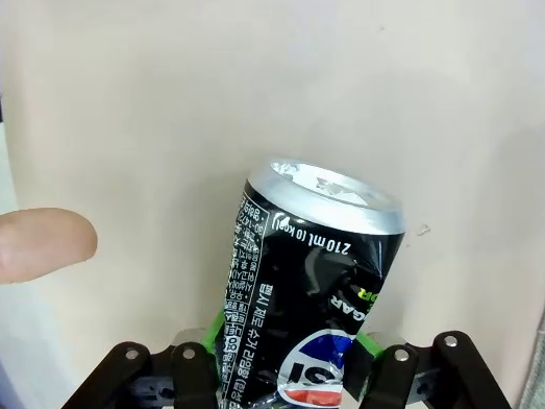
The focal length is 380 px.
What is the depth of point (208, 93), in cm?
14.1
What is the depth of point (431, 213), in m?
0.151
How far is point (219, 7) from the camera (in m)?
0.131
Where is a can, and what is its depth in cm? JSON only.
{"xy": [317, 240], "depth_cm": 9.6}
